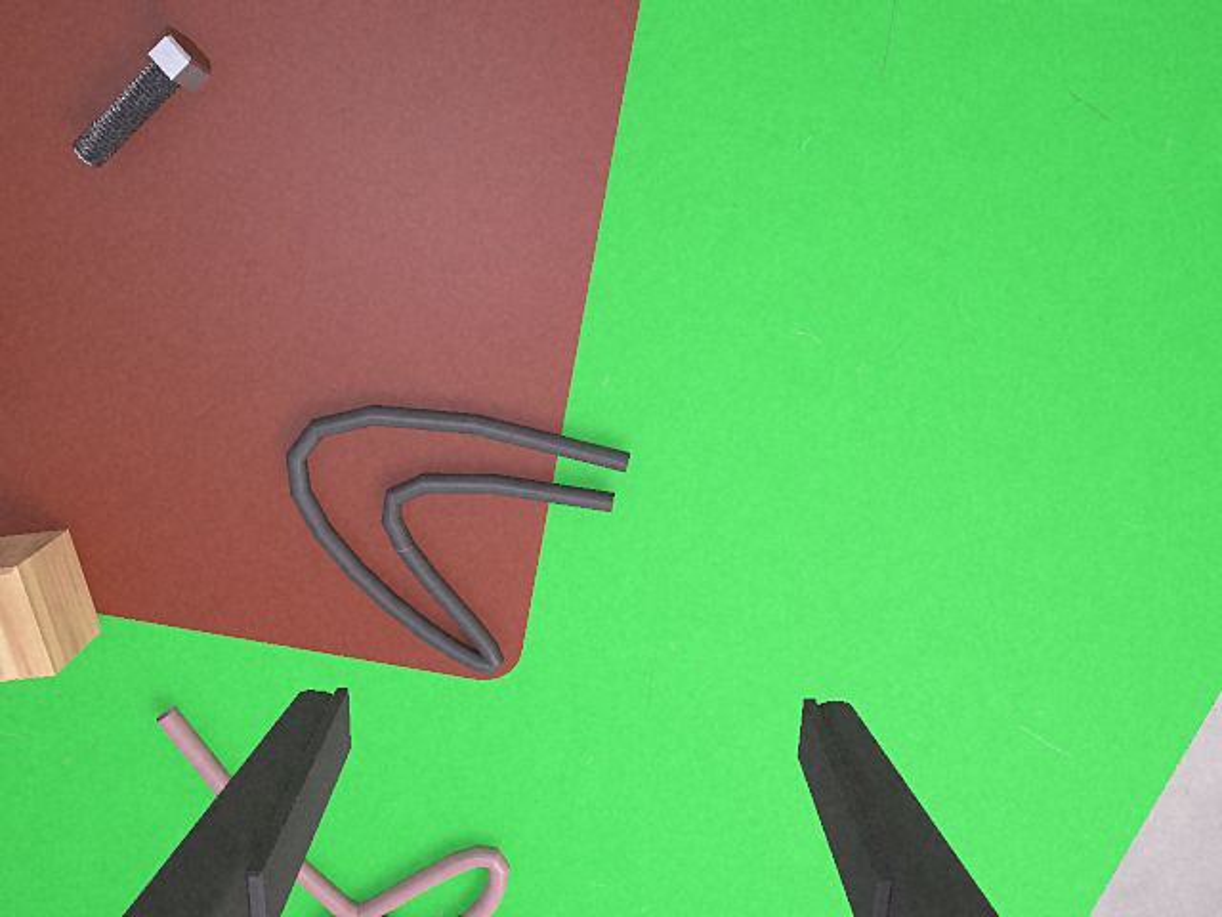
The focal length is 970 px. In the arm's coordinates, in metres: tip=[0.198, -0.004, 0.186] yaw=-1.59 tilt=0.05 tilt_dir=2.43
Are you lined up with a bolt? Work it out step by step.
Bolt: pixel (144, 94)
Where the gripper would land: (598, 476)
Error right in the image ≈ -0.110 m
Error up in the image ≈ 0.095 m
Image right, in the arm's axes = (cos(yaw), sin(yaw)) = (cos(-1.59), sin(-1.59)) = (-0.019, -1.000)
Image up, in the arm's axes = (-sin(yaw), cos(yaw)) = (1.000, -0.019)
Move = error right * image right + error up * image up = -0.110 * (-0.019, -1.000) + 0.095 * (1.000, -0.019) = (0.097, 0.108) m
Goal = tip + move = (0.198, -0.004) + (0.097, 0.108) = (0.295, 0.104) m
Distance to move = sqrt(0.097^2 + 0.108^2) = 0.145 m
Lined up (within 0.02 m)? 0.145 >= 0.02, so no
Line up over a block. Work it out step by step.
Block: pixel (42, 604)
Where the gripper would land: (598, 476)
Error right in the image ≈ -0.147 m
Error up in the image ≈ -0.035 m
Image right, in the arm's axes = (cos(yaw), sin(yaw)) = (cos(-1.59), sin(-1.59)) = (-0.019, -1.000)
Image up, in the arm's axes = (-sin(yaw), cos(yaw)) = (1.000, -0.019)
Move = error right * image right + error up * image up = -0.147 * (-0.019, -1.000) + (-0.035) * (1.000, -0.019) = (-0.032, 0.148) m
Goal = tip + move = (0.198, -0.004) + (-0.032, 0.148) = (0.166, 0.144) m
Distance to move = sqrt((-0.032)^2 + 0.148^2) = 0.151 m
Lined up before moving (within 0.02 m)? 0.151 >= 0.02, so no
